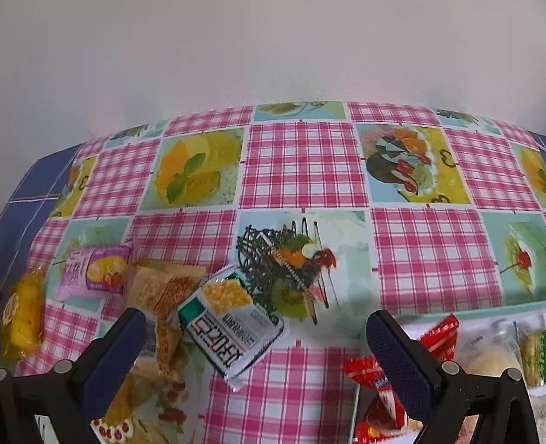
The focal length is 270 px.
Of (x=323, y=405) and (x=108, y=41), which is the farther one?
(x=108, y=41)

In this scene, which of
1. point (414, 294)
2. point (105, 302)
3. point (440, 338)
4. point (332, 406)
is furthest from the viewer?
point (105, 302)

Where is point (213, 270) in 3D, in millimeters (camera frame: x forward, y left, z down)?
(220, 51, 41)

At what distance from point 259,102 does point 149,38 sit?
7.17 inches

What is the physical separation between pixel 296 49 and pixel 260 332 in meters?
0.31

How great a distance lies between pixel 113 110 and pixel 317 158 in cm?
34.1

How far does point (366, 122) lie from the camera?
294mm

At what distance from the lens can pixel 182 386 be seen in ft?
0.54

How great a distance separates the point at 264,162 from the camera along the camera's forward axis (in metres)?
0.28

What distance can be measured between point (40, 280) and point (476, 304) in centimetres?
45.2

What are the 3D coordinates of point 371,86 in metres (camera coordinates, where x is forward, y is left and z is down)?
(0.303, -0.133, -0.178)

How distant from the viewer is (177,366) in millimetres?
173

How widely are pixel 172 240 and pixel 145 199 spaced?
0.08 meters

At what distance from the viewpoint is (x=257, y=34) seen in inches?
10.47

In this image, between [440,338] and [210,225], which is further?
[210,225]

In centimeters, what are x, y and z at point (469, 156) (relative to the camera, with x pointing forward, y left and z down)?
(25.4, -24.2, -8.2)

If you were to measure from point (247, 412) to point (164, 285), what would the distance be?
0.11 meters

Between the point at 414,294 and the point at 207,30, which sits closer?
the point at 414,294

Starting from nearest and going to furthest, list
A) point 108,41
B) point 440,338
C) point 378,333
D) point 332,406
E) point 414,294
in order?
point 378,333, point 440,338, point 332,406, point 414,294, point 108,41

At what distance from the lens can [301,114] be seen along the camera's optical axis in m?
0.31

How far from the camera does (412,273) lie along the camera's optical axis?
19.4 cm

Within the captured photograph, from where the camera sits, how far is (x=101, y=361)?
6.1 cm

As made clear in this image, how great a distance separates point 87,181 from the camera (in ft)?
1.08
